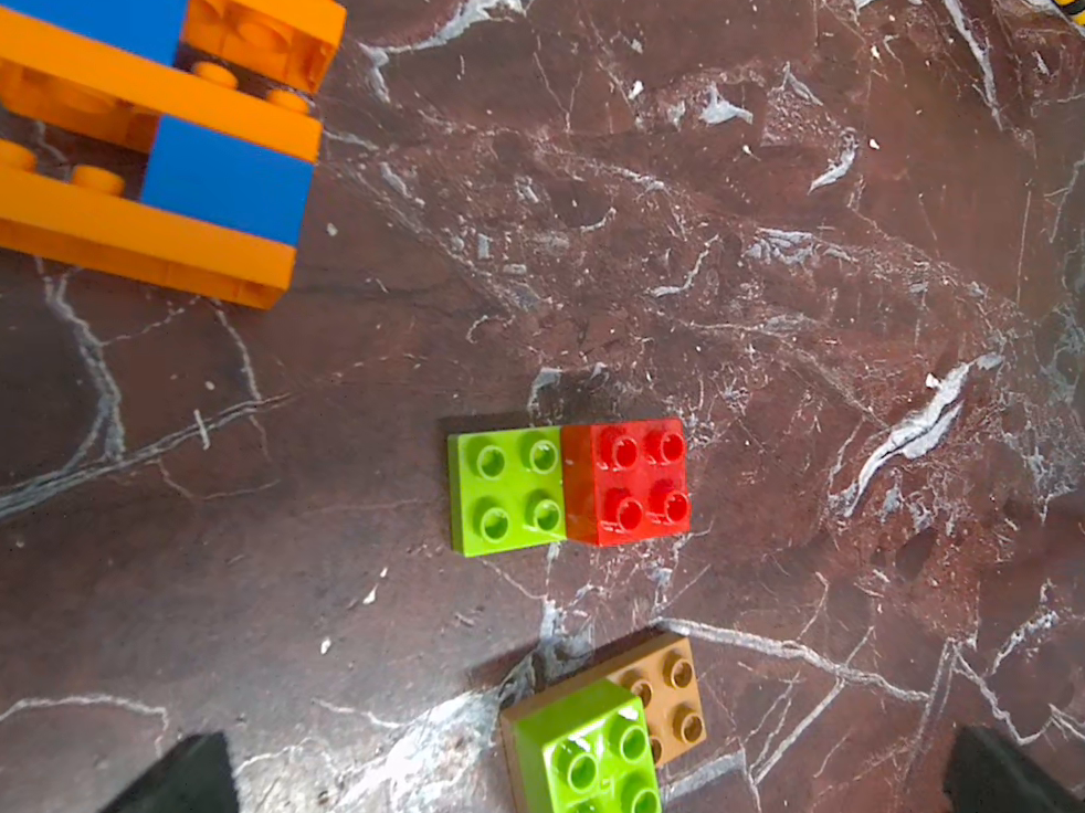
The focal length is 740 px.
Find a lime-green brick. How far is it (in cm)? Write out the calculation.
Location: (586, 771)
Edge pixels: (524, 791), (651, 760)
Size in the image = √((651 - 524)² + (791 - 760)²) = 131 px
Real size ≈ 3.5 cm
Depth = focal length × real size / size in the image = 740 × 3.5 / 131 = 19.8 cm
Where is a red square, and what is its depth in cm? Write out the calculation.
Location: (623, 463)
Edge pixels: (565, 487), (685, 479)
Size in the image = √((685 - 565)² + (487 - 479)²) = 120 px
Real size ≈ 3.6 cm
Depth = focal length × real size / size in the image = 740 × 3.6 / 120 = 22.2 cm
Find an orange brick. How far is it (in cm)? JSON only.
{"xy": [262, 21], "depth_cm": 17.3}
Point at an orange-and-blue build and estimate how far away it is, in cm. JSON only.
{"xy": [129, 11], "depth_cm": 15.6}
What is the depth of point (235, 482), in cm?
18.6
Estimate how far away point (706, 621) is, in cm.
25.5
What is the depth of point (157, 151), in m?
0.156
